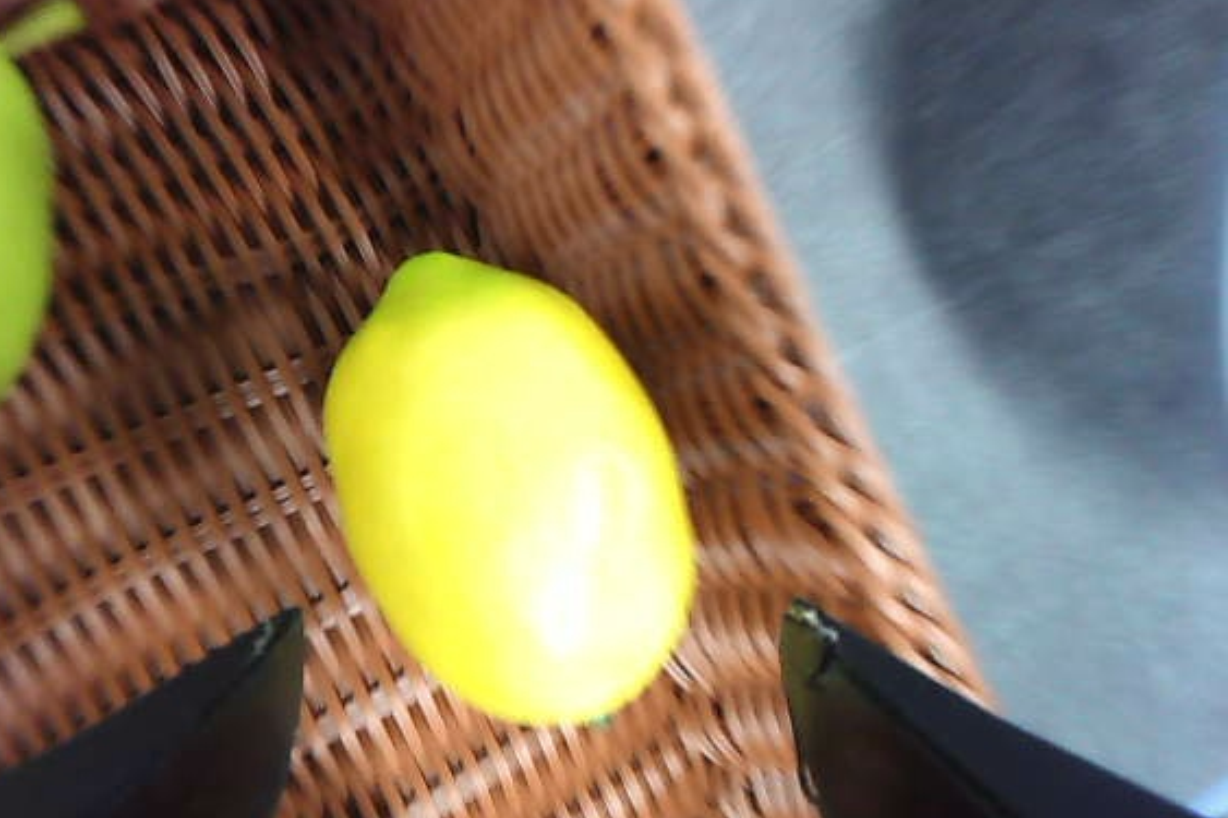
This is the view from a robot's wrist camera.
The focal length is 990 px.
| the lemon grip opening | 0.05 m |
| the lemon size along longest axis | 0.08 m |
